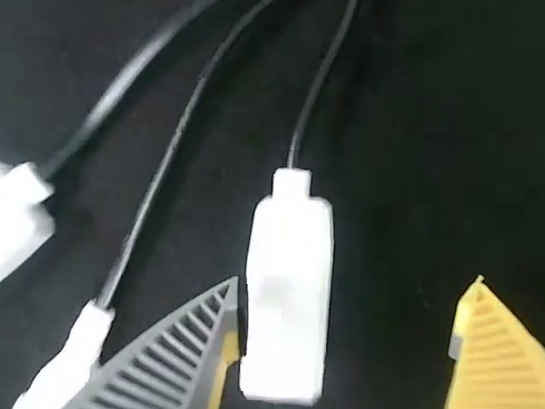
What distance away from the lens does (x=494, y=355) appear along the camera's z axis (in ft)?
0.328

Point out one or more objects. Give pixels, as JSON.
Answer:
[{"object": "white rectangular socket block", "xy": [285, 288]}]

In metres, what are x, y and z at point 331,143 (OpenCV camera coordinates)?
(0.018, -0.019, 0.158)

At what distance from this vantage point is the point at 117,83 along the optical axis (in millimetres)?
164

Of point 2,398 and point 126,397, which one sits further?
point 2,398

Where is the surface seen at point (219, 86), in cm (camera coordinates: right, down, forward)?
(-1.7, -3.7, 16.2)

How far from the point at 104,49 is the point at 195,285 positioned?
0.270ft

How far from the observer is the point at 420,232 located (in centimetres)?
15.4

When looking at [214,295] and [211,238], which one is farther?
[211,238]

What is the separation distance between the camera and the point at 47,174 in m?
0.167

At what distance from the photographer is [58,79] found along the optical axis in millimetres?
169

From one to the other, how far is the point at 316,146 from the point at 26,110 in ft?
0.318

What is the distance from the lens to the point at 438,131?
0.154 meters

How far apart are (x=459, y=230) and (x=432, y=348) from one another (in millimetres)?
37

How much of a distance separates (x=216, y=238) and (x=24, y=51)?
89mm

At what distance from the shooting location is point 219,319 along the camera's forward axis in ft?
0.366

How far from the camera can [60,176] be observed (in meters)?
0.168

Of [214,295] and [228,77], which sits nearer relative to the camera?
[214,295]
